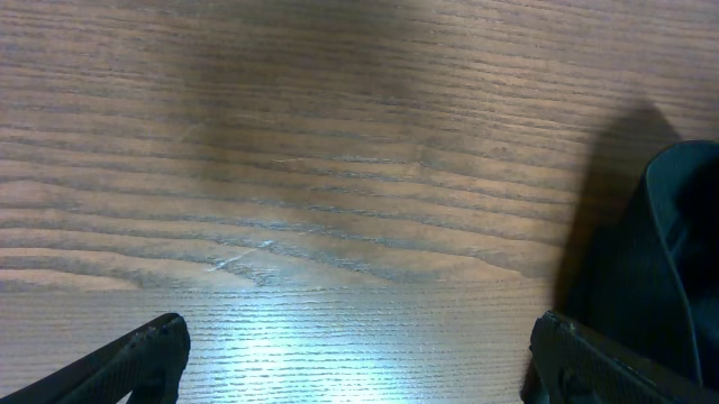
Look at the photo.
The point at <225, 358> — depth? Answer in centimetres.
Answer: Roughly 20.0 centimetres.
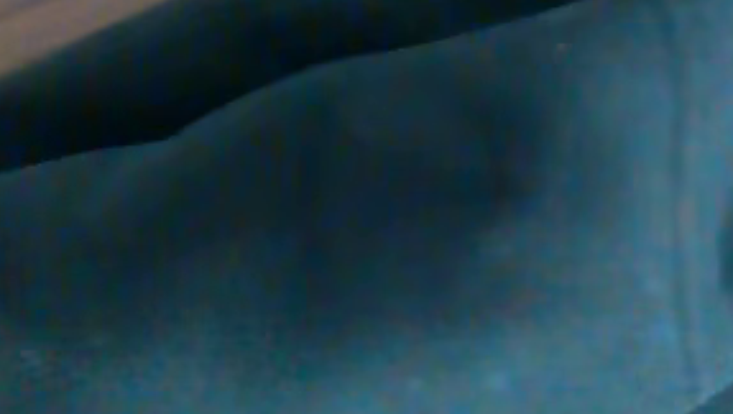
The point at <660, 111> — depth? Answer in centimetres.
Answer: Roughly 15.1 centimetres.
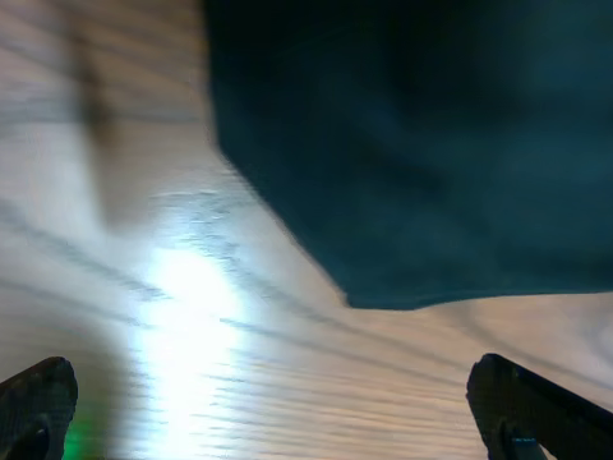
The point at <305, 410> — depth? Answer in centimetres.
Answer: Roughly 20.5 centimetres.
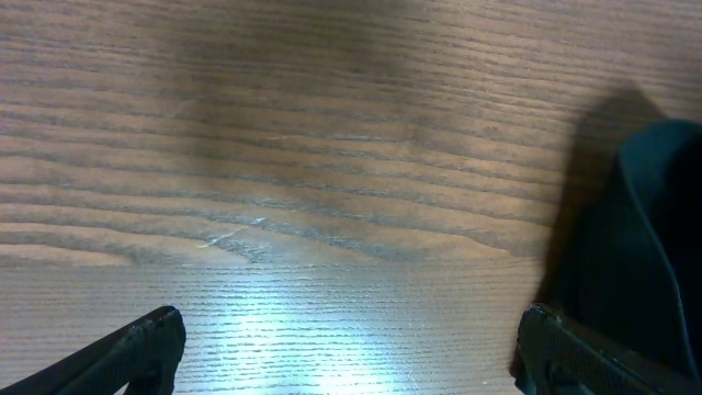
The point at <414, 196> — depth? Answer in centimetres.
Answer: Roughly 21.3 centimetres.
